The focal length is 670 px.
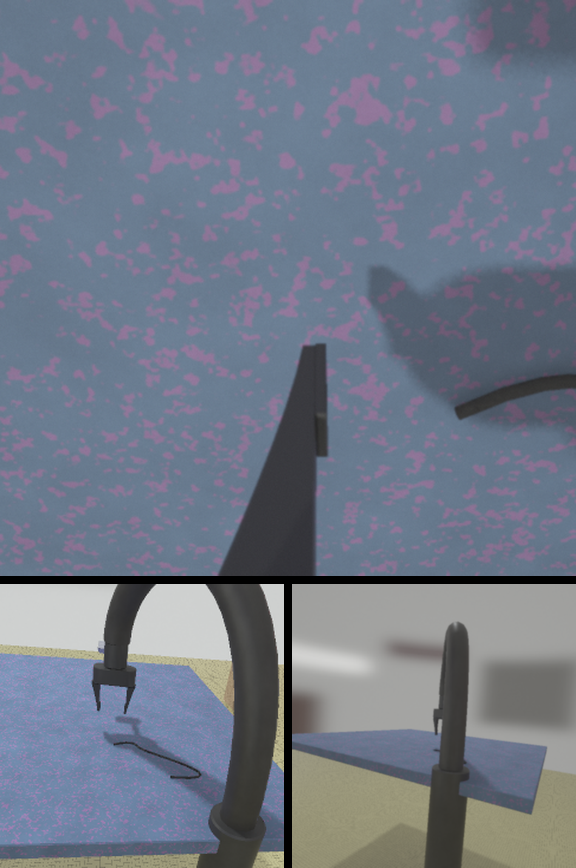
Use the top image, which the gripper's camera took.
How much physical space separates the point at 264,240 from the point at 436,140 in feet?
0.19

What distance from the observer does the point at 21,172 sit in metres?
0.19

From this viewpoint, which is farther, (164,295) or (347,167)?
(164,295)

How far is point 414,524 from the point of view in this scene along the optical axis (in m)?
0.28

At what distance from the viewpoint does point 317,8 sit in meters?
0.16

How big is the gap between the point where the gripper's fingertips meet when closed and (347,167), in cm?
6.2

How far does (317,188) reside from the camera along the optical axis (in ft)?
0.62

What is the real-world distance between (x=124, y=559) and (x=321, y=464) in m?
0.11

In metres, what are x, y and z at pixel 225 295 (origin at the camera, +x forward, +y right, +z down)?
(0.211, -0.020, 0.002)

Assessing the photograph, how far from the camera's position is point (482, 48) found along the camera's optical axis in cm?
16.3

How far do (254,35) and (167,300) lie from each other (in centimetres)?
8.7

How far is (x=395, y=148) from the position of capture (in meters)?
0.18

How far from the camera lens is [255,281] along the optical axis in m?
0.21

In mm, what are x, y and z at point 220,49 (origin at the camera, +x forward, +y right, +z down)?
(167, -16, -59)

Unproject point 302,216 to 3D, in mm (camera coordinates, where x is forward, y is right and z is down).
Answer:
(193, 4, -21)

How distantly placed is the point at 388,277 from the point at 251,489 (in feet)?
0.37

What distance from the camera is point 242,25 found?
0.534 feet

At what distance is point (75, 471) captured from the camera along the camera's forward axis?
26.5 centimetres

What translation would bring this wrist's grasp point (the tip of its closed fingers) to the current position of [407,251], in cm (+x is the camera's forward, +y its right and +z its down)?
(4.5, -0.3, -2.8)

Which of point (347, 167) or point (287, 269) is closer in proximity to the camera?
point (347, 167)

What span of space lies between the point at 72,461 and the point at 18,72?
0.15 meters

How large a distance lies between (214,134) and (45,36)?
0.05m
